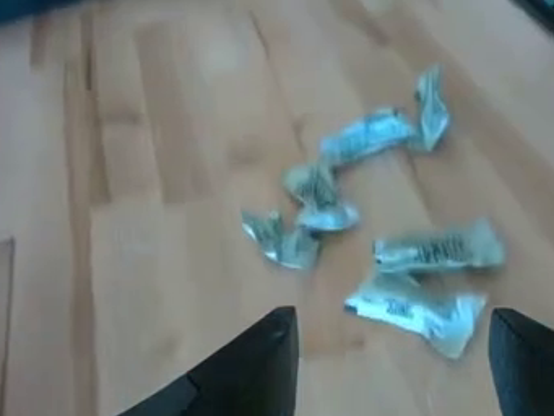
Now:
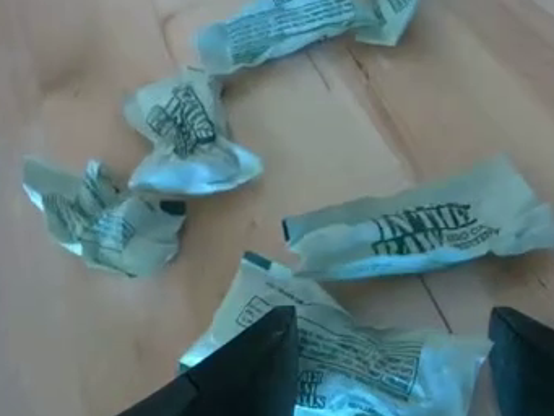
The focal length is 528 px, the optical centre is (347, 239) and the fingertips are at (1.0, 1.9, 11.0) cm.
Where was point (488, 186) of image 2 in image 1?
[473, 232]
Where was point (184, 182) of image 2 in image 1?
[321, 224]
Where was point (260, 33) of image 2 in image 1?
[356, 143]
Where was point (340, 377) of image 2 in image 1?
[418, 306]
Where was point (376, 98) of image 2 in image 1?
[418, 181]
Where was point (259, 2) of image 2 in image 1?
[355, 126]
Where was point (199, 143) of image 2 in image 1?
[327, 204]
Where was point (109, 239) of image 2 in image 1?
[289, 251]
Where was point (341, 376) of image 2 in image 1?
[419, 306]
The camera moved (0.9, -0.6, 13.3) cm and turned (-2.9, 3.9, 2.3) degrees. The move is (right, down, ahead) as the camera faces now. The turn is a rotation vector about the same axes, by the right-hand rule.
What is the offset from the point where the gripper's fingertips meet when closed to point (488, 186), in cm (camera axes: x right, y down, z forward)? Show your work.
Same point in image 1: (473, 232)
Lens distortion: small
With the camera's turn undone = (473, 232) rotated by (2.9, -3.9, -2.3) degrees = (435, 201)
Disparity in x = 435 - 488 = -53 px
Pixels from centre = 435 - 347 = 88 px
Depth = (focal length × move right - pixels from centre × move ahead) / disparity = (528 × 0.9 - 88 × 13.3) / (-53) = (475.2 - 1170.4) / (-53) = -695.2 / (-53) = 13.1 cm
Right of the camera = (x - centre x) × depth / focal length = (488 - 347) × 13.1 / 528 = 3.5 cm
Down from the camera = (y - centre y) × depth / focal length = (186 - 239) × 13.1 / 528 = -1.3 cm
Offset = (right, down, depth) - fingertips = (3.5, -1.3, 13.1) - (1.0, 1.9, 11.0) = (2.5, -3.2, 2.1) cm
Between the fingers? no
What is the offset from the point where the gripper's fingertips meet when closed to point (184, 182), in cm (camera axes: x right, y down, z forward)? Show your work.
Same point in image 1: (321, 224)
Lens distortion: small
With the camera's turn undone = (321, 224) rotated by (2.9, -3.9, -2.3) degrees = (284, 199)
Disparity in x = 284 - 184 = 100 px
Pixels from centre = 284 - 347 = -63 px
Depth = (focal length × move right - pixels from centre × move ahead) / disparity = (528 × 0.9 - (-63) × 13.3) / 100 = (475.2 - (-837.9)) / 100 = 1313.1 / 100 = 13.1 cm
Right of the camera = (x - centre x) × depth / focal length = (184 - 347) × 13.1 / 528 = -4.0 cm
Down from the camera = (y - centre y) × depth / focal length = (182 - 239) × 13.1 / 528 = -1.4 cm
Offset = (right, down, depth) - fingertips = (-4.0, -1.4, 13.1) - (1.0, 1.9, 11.0) = (-5.0, -3.3, 2.1) cm
Between the fingers? no
